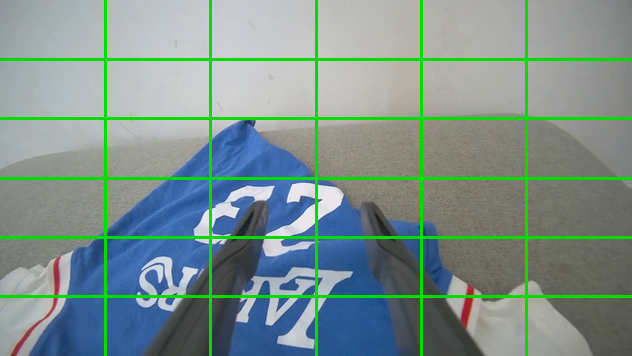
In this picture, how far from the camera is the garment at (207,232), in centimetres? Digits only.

23.0

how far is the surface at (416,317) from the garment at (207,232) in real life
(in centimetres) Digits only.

21.1

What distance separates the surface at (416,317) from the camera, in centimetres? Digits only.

6.1

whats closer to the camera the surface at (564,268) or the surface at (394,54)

surface at (564,268)

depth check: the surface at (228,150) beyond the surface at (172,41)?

No

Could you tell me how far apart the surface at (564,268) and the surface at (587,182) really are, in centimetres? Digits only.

12.5

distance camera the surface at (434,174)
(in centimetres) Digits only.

26.3

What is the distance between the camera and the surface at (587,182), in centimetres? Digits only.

23.7

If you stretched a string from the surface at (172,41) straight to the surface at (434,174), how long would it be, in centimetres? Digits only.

46.7

